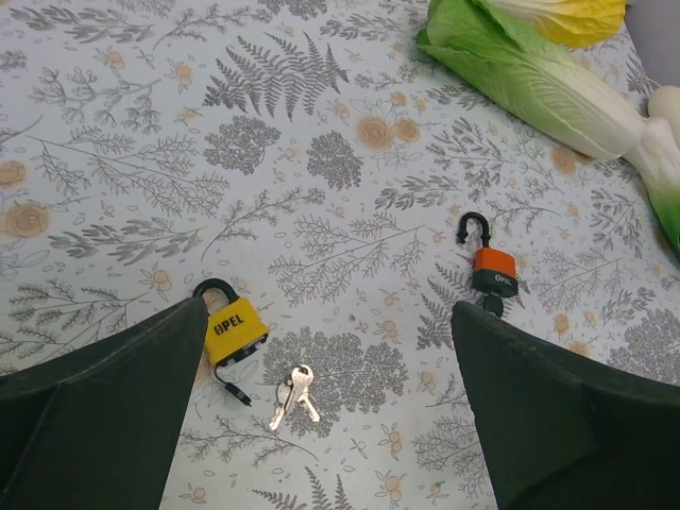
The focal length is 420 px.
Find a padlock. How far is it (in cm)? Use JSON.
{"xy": [235, 335], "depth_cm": 31.1}
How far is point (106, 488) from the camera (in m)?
0.09
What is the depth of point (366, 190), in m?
0.41
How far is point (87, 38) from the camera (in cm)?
36.0
